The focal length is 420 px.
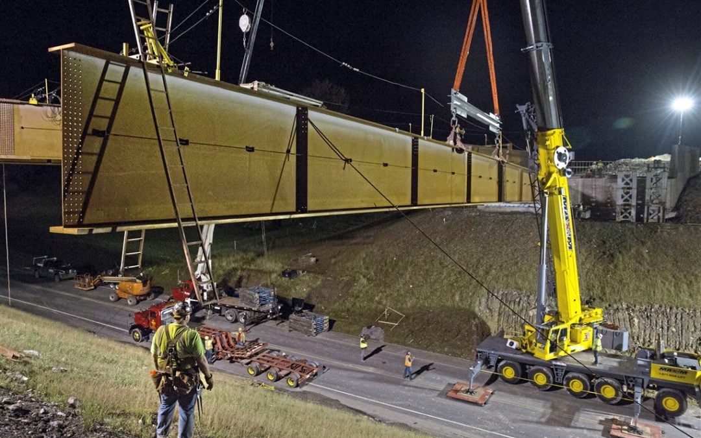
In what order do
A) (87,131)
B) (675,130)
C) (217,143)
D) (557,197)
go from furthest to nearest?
(675,130), (557,197), (217,143), (87,131)

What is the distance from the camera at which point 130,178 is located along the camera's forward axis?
16.1 ft

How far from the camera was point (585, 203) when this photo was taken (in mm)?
30812

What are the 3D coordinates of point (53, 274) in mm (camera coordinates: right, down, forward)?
(-22139, 4113, 31422)

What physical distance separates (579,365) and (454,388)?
452 centimetres

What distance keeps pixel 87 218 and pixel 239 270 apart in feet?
91.8

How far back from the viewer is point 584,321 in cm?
1552

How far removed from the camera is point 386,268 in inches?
1093

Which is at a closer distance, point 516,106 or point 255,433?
point 255,433

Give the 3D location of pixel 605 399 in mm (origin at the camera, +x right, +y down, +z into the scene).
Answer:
(8911, 6312, 14742)

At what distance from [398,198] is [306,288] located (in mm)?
19193

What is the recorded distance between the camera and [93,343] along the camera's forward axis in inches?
663

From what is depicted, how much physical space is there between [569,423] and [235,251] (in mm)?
27483

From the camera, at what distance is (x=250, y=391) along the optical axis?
13953mm

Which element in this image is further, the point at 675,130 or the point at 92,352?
the point at 675,130

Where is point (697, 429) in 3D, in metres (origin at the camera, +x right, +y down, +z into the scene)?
(11.05, 6.72, 13.43)

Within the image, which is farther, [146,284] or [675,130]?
[675,130]

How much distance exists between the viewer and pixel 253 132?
6.42 m

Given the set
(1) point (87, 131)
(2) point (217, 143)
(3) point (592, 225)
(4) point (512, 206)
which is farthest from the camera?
(4) point (512, 206)

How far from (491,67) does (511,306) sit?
1662cm

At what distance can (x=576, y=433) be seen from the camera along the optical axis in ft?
42.8

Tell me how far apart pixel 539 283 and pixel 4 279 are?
121 ft

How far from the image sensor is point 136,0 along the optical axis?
4.35 metres
